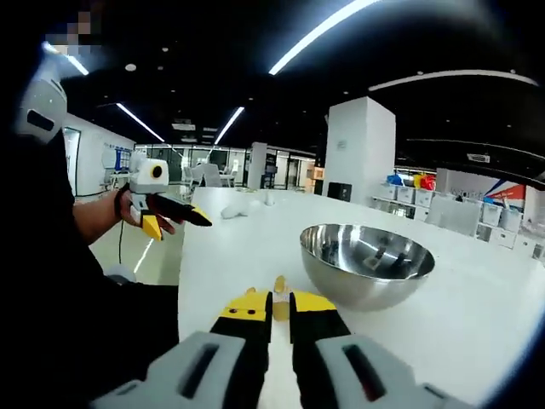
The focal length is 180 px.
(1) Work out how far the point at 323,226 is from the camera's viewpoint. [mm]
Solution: 297 mm
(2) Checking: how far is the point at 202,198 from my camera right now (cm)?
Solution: 98.4 cm
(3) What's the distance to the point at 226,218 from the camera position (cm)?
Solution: 62.5 cm
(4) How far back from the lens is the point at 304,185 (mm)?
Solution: 6125 mm
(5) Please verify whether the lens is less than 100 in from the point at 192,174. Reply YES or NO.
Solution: NO
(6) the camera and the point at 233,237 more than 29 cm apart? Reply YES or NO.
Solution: YES
